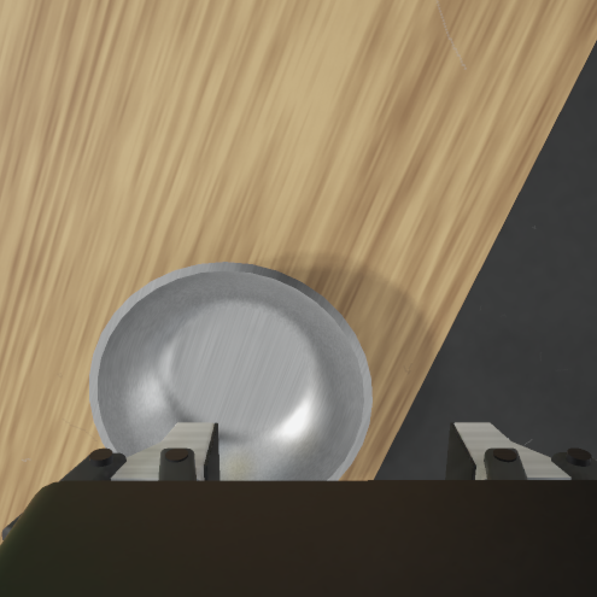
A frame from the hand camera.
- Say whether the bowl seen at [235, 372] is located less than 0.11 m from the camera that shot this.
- no
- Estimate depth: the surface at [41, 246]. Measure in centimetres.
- 22.5 cm
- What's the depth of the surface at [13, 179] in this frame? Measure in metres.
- 0.218 m
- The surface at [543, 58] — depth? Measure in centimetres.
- 20.4 cm
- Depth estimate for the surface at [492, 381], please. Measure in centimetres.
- 23.9 cm
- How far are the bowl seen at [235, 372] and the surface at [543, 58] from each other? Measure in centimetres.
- 16.0 cm
